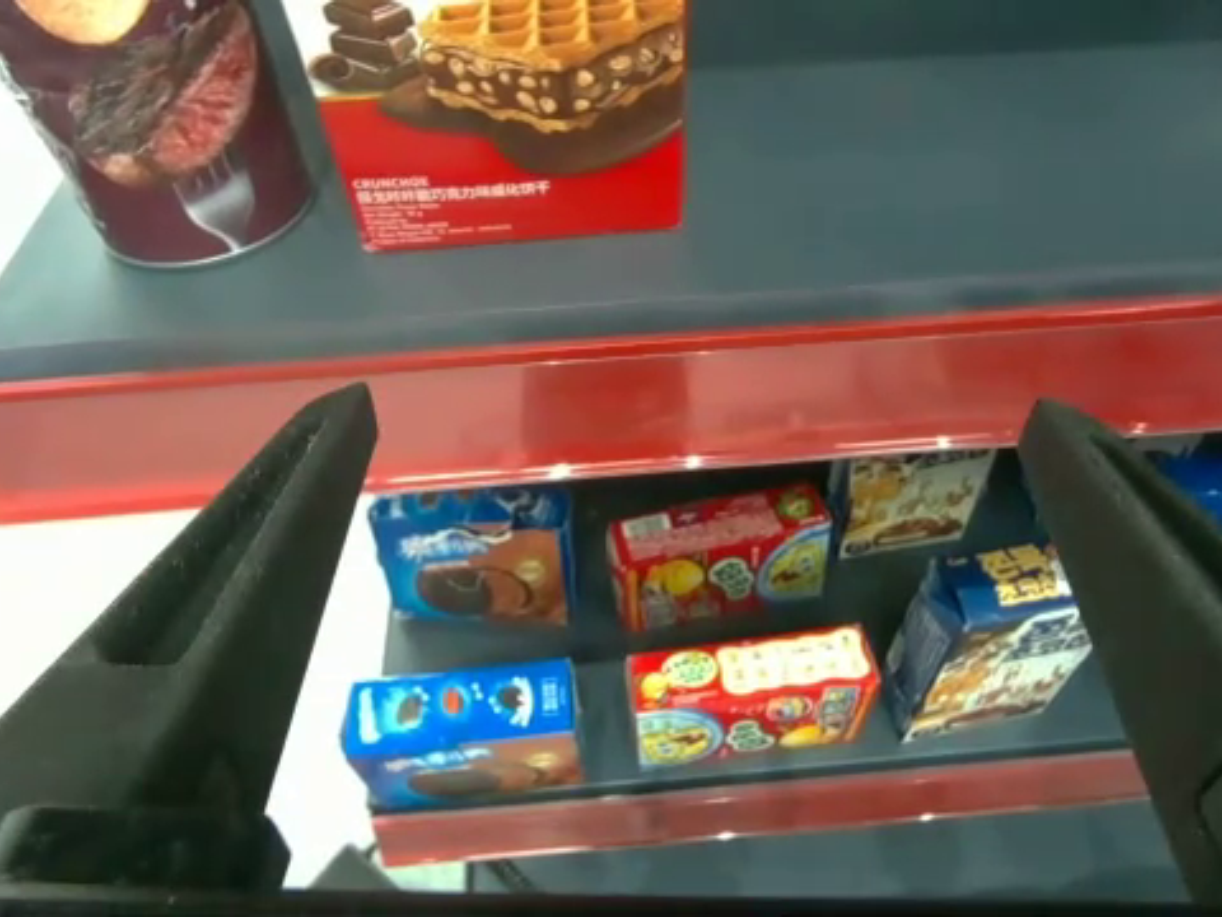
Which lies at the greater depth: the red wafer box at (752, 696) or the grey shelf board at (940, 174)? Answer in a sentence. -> Checking the red wafer box at (752, 696) against the grey shelf board at (940, 174), the farther from the camera turns out to be the red wafer box.
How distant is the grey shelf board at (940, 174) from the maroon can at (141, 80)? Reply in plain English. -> Straight-line distance, the maroon can at (141, 80) to the grey shelf board at (940, 174): 20.6 centimeters.
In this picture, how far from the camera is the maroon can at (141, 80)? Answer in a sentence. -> Seen from the camera, the maroon can at (141, 80) lies at a depth of 18.5 centimeters.
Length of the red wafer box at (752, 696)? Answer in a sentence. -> The true length of the red wafer box at (752, 696), not its pixel size, is 12.2 centimeters.
